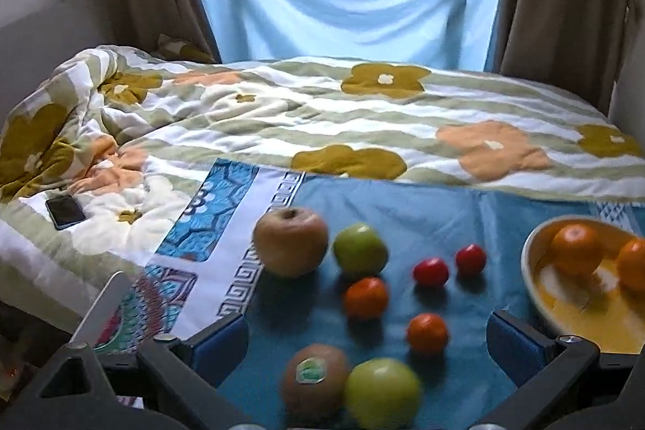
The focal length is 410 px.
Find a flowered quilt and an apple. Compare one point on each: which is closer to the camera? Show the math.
Flowered quilt: at (126, 130), depth ~ 99.4 cm
Apple: at (290, 239), depth ~ 36.5 cm
Depths: 36.5 < 99.4
Closer to the camera: apple
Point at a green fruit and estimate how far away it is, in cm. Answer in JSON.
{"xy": [381, 392], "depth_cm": 26.3}
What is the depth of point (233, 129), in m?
1.031
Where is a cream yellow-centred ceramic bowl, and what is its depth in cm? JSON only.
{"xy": [598, 310], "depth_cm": 36.5}
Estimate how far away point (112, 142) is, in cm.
95.2
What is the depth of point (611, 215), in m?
0.493
